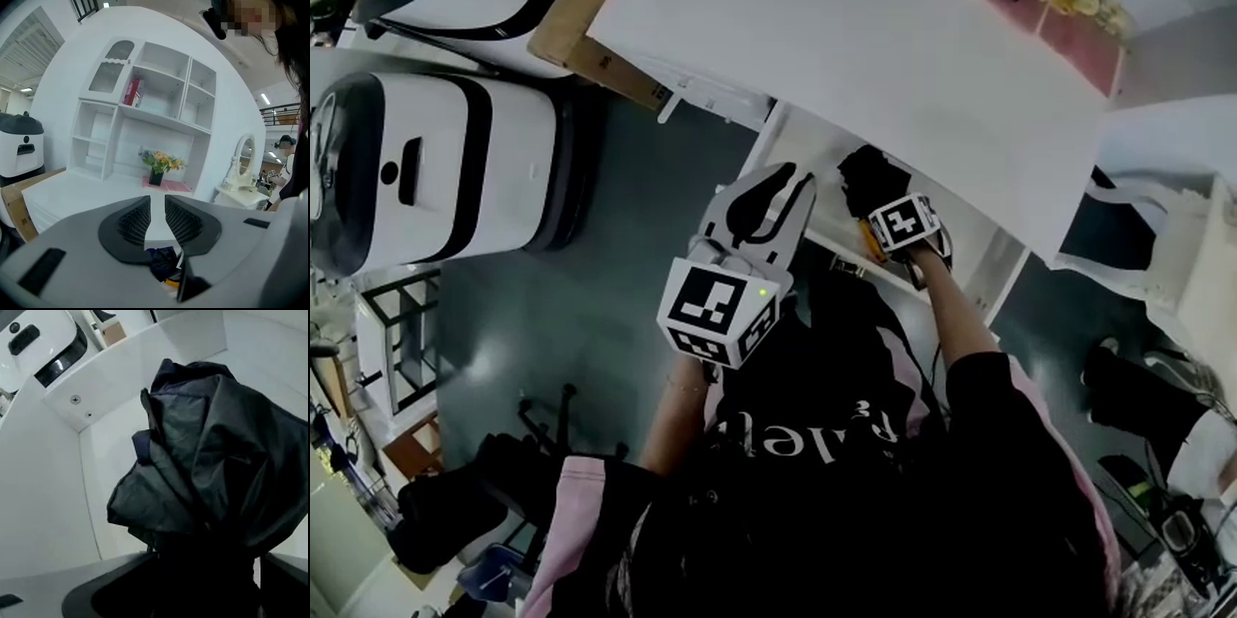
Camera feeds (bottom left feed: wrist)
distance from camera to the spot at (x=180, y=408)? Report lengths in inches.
approximately 4.4 in

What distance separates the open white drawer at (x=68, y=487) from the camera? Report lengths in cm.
approximately 21.3 cm

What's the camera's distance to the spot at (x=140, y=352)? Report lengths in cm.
approximately 22.4 cm

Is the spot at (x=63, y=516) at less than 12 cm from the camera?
no

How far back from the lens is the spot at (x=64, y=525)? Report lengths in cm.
approximately 17.5 cm

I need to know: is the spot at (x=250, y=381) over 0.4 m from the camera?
no

